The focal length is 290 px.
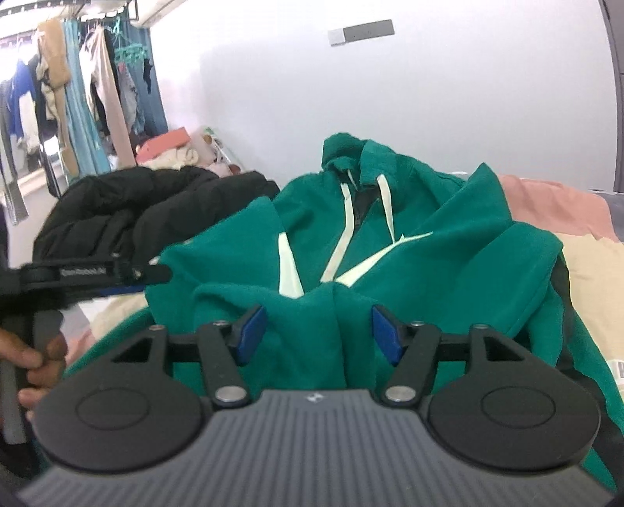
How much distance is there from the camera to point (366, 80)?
1.336 m

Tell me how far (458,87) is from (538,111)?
0.444m

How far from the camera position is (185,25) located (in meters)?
1.504

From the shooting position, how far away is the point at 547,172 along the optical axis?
3.747 feet

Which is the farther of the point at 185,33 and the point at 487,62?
the point at 185,33

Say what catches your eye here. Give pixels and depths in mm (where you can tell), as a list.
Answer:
- black puffer jacket (128,211): 590 mm
- rail (26,33)

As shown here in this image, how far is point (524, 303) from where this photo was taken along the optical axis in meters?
0.189

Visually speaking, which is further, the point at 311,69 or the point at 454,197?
the point at 311,69

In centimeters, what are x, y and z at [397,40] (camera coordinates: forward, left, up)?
(116.0, -40.9, 101.3)

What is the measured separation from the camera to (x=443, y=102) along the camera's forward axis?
1236 millimetres

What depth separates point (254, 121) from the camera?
1.713 m

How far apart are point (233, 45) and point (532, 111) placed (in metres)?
1.773

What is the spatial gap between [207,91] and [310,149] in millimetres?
882

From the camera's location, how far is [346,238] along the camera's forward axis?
1.336 ft

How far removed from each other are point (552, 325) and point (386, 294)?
0.519 feet

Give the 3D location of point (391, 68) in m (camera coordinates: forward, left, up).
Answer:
(1.253, -0.386, 0.883)

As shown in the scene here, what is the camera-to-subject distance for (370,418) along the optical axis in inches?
2.04

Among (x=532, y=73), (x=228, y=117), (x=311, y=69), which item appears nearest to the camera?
(x=532, y=73)
